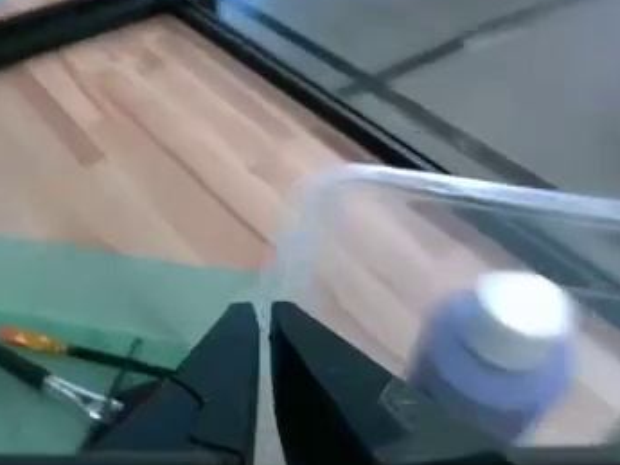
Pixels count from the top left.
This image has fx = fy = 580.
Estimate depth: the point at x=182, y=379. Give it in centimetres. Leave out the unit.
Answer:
7.3
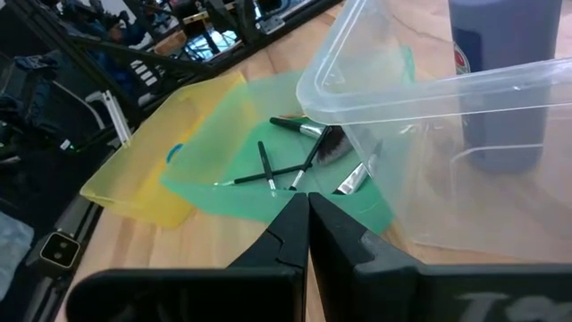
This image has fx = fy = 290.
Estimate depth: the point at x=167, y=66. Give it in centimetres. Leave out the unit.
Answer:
69.8
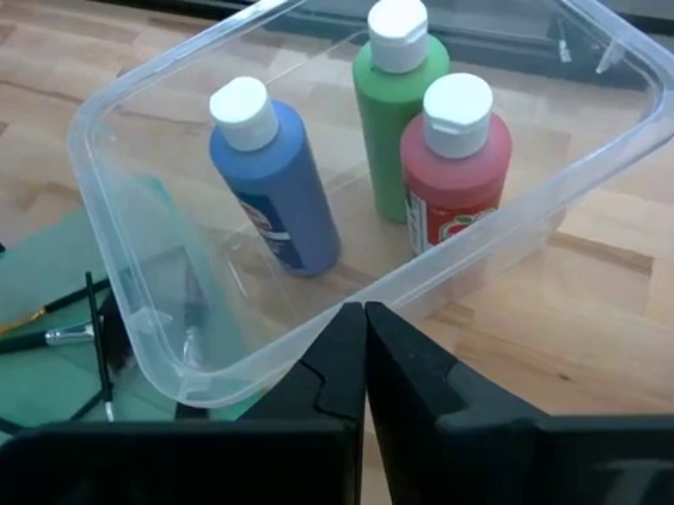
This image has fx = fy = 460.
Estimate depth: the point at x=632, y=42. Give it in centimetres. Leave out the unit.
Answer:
20.5
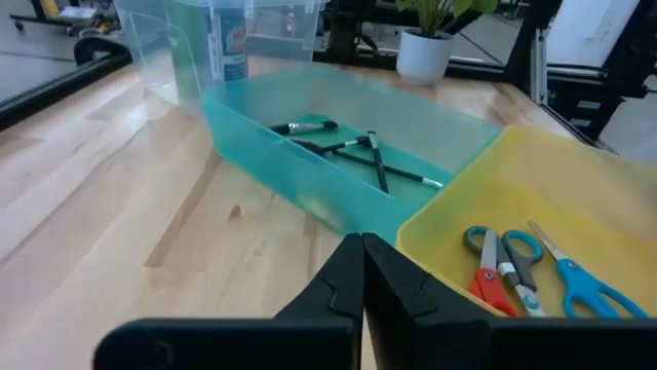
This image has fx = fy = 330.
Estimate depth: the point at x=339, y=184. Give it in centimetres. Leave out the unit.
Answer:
25.0
